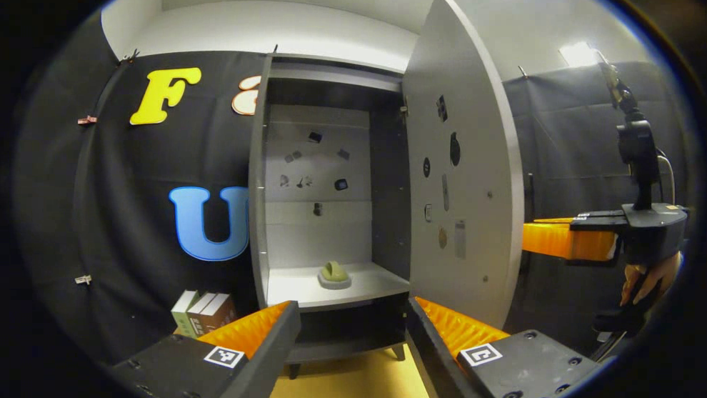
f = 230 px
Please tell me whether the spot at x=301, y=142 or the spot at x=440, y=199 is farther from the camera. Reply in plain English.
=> The spot at x=301, y=142, by depth.
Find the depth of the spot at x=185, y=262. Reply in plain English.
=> Approximately 26.4 inches.
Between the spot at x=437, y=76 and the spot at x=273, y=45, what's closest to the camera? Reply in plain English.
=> The spot at x=437, y=76 is closer.
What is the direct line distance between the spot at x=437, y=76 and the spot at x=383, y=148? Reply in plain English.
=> My estimate is 14.2 inches.
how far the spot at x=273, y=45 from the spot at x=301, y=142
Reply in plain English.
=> Approximately 28.1 inches.
